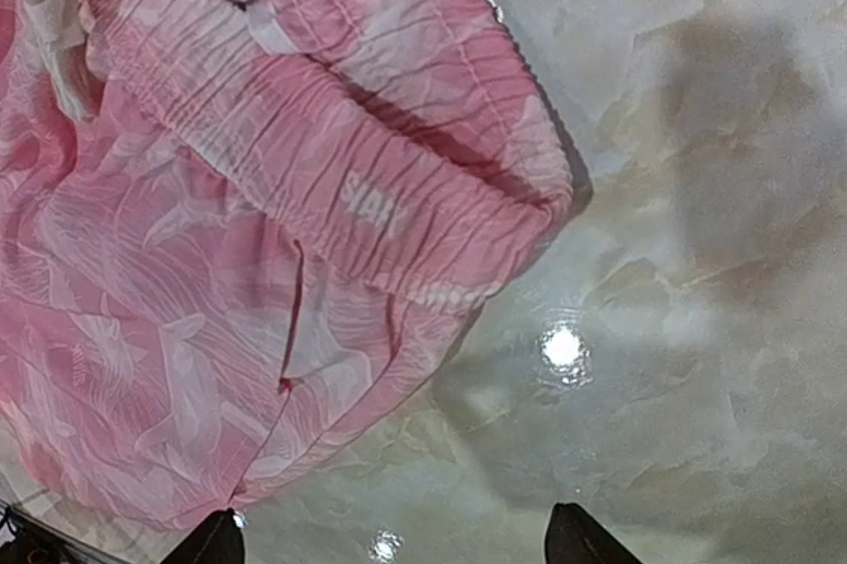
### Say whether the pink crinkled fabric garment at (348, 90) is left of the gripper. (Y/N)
Y.

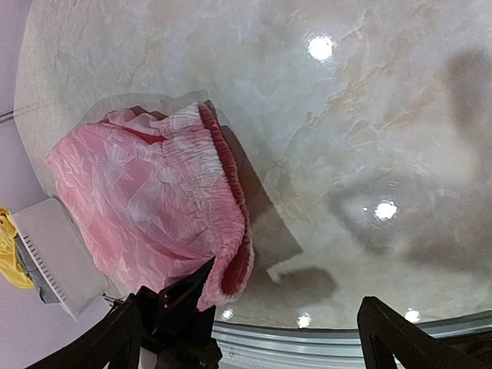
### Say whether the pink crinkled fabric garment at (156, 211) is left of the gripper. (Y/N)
Y.

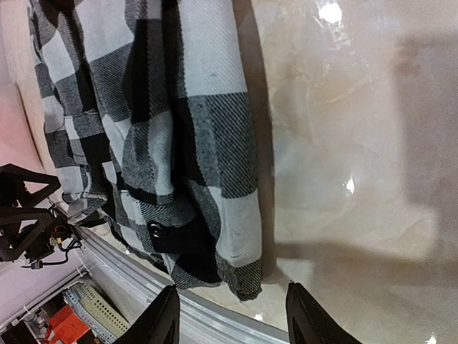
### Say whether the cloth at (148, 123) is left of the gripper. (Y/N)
Y.

